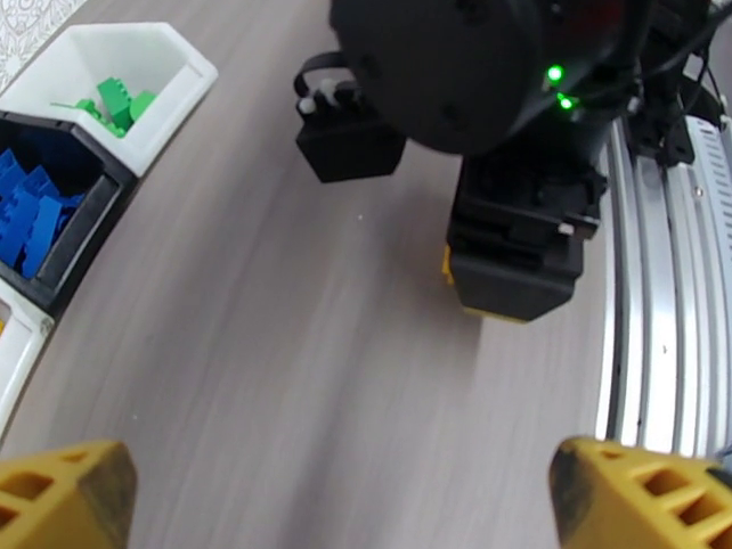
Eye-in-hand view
1. Of the black bin at pixel (x=80, y=166) and the green lego at pixel (x=112, y=90), which is farther away from the fingertips on the gripper?
A: the green lego
B: the black bin
A
2. So in this frame, is the gripper off to the right or the left of the blue lego at pixel (x=42, y=234)?
A: left
B: right
B
3. In the frame, which way do you look from the green lego at pixel (x=112, y=90) to find the blue lego at pixel (x=42, y=234): down or up?
A: up
B: down
B
